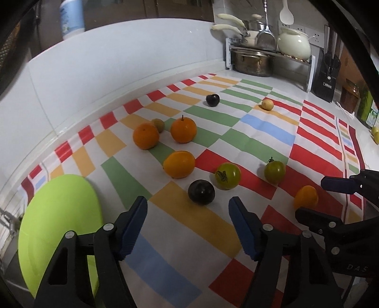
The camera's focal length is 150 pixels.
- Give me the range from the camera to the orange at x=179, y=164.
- about 6.4 inches
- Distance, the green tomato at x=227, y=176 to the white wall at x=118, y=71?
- about 13.9 inches
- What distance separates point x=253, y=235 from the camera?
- about 2.7 inches
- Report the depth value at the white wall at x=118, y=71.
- about 11.2 inches
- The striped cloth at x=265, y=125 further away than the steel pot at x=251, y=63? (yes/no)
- no
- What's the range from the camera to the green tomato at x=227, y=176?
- about 5.8 inches
